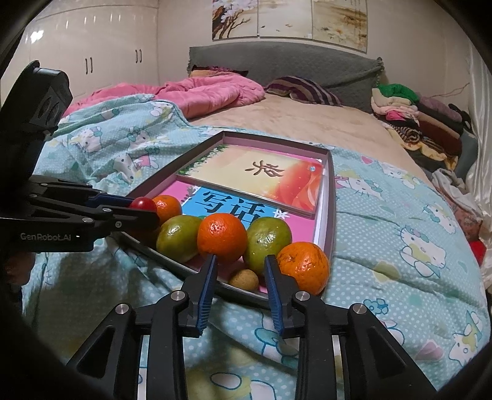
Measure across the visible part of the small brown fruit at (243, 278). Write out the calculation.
Actual size ~ 2.0 cm
Endpoints: (233, 275), (259, 284)
Apparent size = sqrt((259 - 233)**2 + (284 - 275)**2) = 28 px
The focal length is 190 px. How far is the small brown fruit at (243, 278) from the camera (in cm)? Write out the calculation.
Distance = focal length * actual size / apparent size = 190 * 2.0 / 28 = 13.6 cm
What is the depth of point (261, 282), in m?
0.14
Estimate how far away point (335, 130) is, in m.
0.58
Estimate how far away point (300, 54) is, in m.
1.35
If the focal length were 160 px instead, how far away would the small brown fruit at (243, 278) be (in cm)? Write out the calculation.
Distance = focal length * actual size / apparent size = 160 * 2.0 / 28 = 11.4 cm
